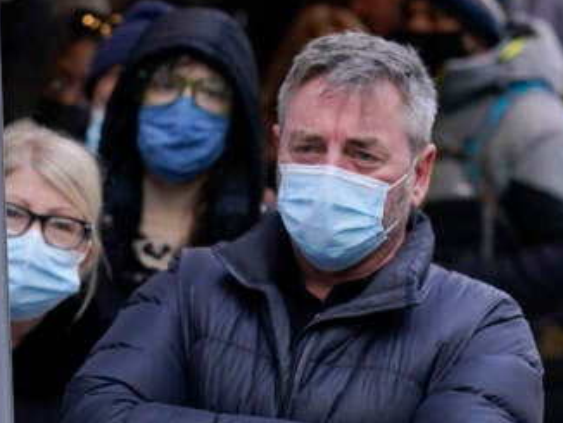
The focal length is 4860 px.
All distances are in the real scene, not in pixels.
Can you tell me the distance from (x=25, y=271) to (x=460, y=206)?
413cm

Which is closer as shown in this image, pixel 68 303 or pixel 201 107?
pixel 68 303

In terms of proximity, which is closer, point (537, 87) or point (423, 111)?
point (423, 111)

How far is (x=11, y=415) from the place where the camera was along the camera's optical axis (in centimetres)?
649

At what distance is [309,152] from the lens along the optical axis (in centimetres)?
722

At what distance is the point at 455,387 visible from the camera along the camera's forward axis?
271 inches

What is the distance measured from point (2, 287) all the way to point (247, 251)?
0.97 m

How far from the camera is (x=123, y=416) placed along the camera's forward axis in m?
6.93

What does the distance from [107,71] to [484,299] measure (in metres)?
4.26

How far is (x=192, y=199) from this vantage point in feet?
32.6

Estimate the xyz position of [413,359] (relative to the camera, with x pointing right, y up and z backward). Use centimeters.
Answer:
(19, -21, -699)

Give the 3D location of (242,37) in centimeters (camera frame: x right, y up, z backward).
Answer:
(-8, 36, -1003)

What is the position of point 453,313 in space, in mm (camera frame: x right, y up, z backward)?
(251, -149, -7090)

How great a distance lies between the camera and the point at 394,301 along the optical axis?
6990mm

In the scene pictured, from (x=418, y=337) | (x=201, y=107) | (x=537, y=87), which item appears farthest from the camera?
(x=537, y=87)

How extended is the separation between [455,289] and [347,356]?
0.28 m

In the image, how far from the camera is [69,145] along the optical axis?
26.3ft

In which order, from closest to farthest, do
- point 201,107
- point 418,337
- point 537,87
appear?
point 418,337 → point 201,107 → point 537,87

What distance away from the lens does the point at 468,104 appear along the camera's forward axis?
11.8 m

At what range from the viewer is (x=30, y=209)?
25.7 ft

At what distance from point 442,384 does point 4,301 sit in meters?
0.81

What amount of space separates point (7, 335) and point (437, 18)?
219 inches

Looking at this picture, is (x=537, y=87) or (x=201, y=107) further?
(x=537, y=87)
